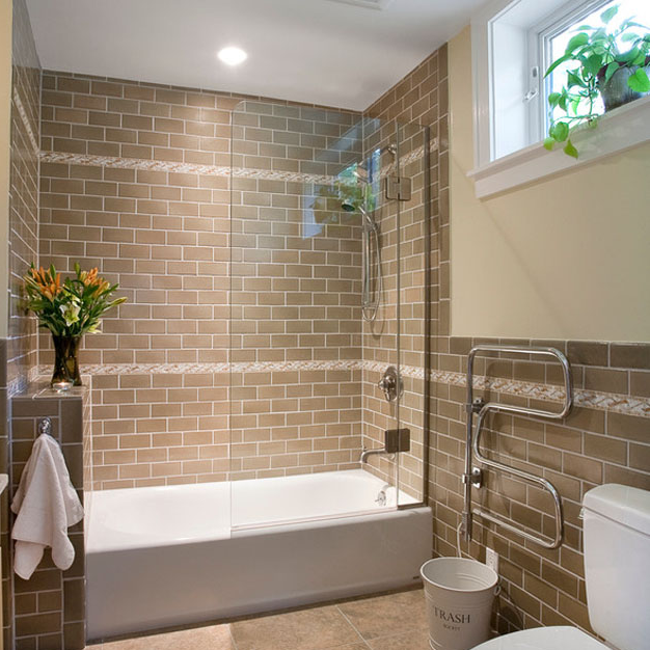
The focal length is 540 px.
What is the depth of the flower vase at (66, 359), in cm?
243.9
